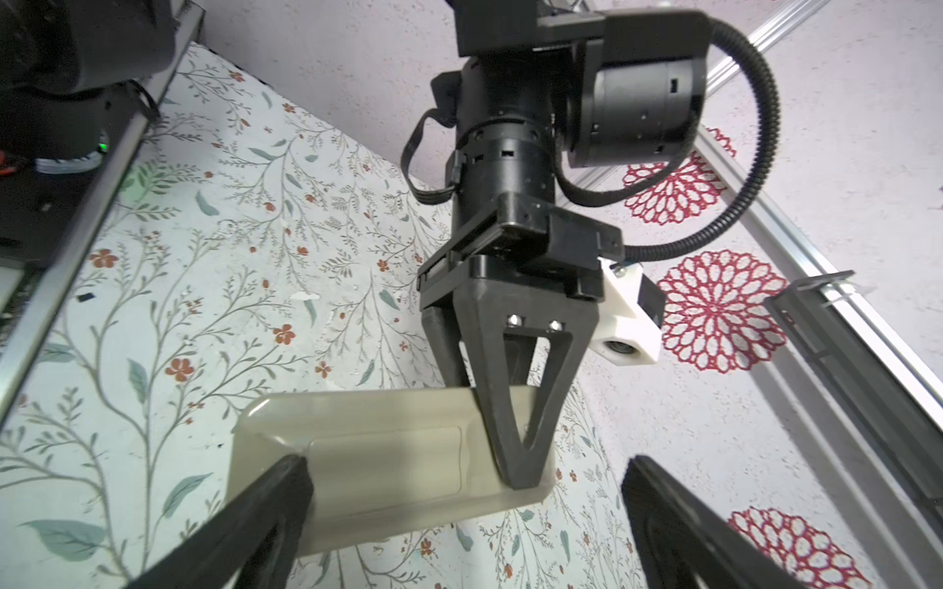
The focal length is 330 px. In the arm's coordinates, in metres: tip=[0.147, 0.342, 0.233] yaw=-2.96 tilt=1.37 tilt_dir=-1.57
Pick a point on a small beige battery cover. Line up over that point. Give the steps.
Small beige battery cover: at (394, 448)
Where the gripper would land: (394, 507)
Offset right in the image ≈ -0.007 m
Offset up in the image ≈ 0.014 m
Image right, in the arm's axes = (cos(yaw), sin(yaw)) = (cos(-2.96), sin(-2.96)) = (-0.984, -0.181)
Image up, in the arm's axes = (-sin(yaw), cos(yaw)) = (0.181, -0.984)
Move = offset right * image right + offset up * image up = -0.007 * (-0.984, -0.181) + 0.014 * (0.181, -0.984) = (0.009, -0.013) m
New position = tip + move = (0.147, 0.342) + (0.009, -0.013) = (0.156, 0.329) m
Distance to move = sqrt(0.009^2 + (-0.013)^2) = 0.016 m
Lined up before the move (within 0.02 m)? 0.016 < 0.02, so yes
